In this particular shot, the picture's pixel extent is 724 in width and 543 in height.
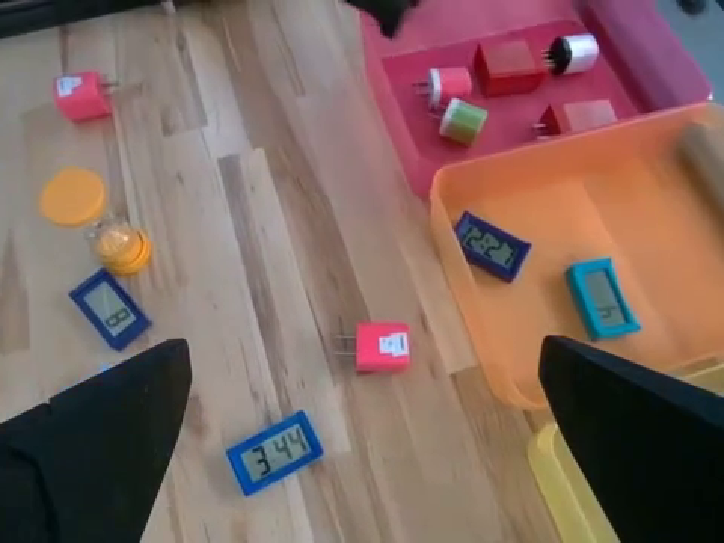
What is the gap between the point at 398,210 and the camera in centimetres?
43.7

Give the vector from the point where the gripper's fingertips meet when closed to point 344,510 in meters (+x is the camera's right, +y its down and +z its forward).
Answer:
(-0.016, 0.151, 0.235)

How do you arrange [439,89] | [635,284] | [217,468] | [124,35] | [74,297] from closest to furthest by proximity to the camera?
[217,468] < [74,297] < [635,284] < [439,89] < [124,35]

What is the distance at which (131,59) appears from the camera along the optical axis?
48.8 centimetres

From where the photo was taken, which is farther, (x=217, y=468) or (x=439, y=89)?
(x=439, y=89)

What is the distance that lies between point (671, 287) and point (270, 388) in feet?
1.107

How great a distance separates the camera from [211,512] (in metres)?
0.339

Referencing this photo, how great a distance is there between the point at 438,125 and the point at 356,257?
0.156 m

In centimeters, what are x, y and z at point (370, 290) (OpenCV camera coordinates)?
(0.6, 1.6, 40.7)

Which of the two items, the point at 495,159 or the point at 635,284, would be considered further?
the point at 635,284

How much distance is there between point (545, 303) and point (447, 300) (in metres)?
0.080

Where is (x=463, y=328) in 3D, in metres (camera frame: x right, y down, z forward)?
(0.081, 0.045, 0.399)

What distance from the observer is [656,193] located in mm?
451

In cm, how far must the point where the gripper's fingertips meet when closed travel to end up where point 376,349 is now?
24.9

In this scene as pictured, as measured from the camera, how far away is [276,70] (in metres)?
0.490

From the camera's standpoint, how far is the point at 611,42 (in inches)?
19.75

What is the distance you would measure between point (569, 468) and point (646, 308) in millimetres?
147

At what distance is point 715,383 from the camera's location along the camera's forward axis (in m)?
0.339

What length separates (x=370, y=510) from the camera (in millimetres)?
346

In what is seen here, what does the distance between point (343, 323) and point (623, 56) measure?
382mm

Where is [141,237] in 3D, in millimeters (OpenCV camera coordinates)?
(-188, -29, 403)

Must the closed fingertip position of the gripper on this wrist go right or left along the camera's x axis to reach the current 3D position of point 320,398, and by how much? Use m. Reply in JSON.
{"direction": "left", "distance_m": 0.035}

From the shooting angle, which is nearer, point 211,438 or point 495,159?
point 211,438

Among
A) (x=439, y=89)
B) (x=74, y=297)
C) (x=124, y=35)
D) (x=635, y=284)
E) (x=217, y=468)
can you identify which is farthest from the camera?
(x=124, y=35)

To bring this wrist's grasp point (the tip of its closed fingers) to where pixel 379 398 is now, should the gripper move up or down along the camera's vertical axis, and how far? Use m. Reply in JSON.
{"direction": "down", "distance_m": 0.079}

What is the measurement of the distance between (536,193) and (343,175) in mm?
173

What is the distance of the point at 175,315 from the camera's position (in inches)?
15.39
